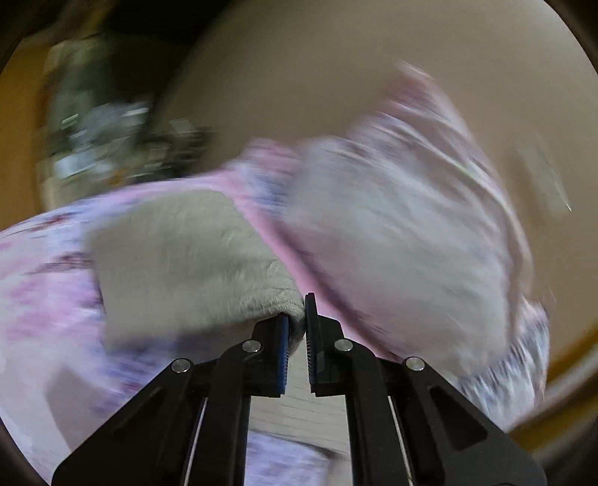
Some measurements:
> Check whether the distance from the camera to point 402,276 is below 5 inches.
nope
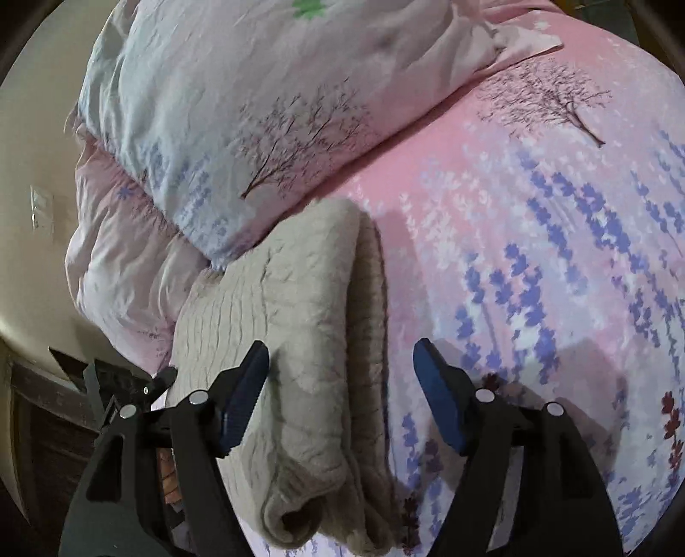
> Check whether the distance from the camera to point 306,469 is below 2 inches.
nope
